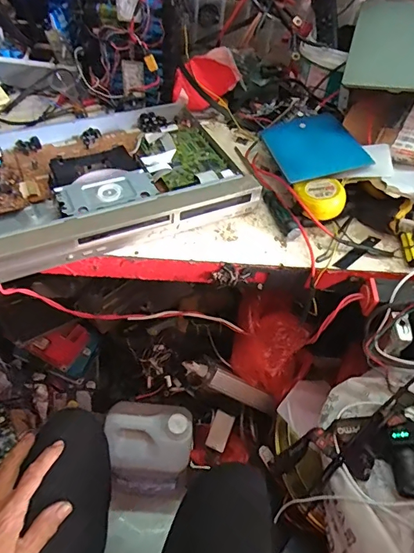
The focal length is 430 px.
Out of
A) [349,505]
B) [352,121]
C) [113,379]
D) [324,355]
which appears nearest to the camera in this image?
[349,505]

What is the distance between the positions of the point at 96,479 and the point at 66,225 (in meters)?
0.318

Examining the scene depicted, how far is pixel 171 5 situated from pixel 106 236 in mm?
392

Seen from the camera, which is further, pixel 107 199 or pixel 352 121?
pixel 352 121

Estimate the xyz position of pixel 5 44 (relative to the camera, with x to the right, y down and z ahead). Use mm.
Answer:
(-385, -442, 779)

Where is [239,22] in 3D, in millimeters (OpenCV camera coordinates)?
(61, -481, 776)

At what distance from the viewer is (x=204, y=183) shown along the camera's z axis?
0.620 metres

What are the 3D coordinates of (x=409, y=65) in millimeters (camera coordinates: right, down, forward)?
(304, -317, 624)

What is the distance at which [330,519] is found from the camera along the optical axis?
66.0 cm

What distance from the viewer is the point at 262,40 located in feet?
2.688

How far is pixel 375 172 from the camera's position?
0.626 meters

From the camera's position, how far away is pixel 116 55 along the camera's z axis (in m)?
0.714

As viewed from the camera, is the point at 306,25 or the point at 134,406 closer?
the point at 306,25

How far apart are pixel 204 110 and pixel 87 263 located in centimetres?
41.1

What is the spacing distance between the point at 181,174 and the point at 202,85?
26.6cm

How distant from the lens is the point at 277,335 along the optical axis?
0.777m

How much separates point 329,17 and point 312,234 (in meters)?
0.420

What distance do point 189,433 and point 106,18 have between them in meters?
0.750

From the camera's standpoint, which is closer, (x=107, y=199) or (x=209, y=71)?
(x=107, y=199)

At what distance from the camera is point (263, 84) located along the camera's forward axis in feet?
2.586

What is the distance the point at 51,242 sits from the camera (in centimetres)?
52.7

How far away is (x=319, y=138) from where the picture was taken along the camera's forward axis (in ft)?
2.234

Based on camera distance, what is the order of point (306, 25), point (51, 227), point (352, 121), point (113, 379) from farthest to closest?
point (113, 379) > point (306, 25) > point (352, 121) > point (51, 227)
